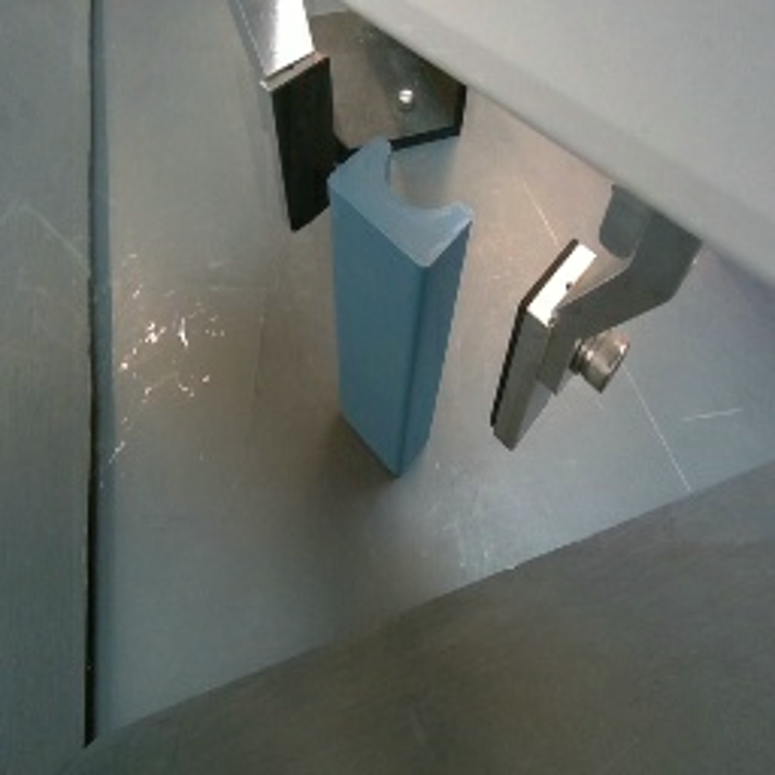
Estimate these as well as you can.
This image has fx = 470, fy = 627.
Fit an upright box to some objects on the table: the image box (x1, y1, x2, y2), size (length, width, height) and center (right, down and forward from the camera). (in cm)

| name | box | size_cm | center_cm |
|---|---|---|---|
| blue plastic block | [330, 139, 472, 475] | [4.0, 2.4, 10.0] | [0.1, -1.2, 17.6] |

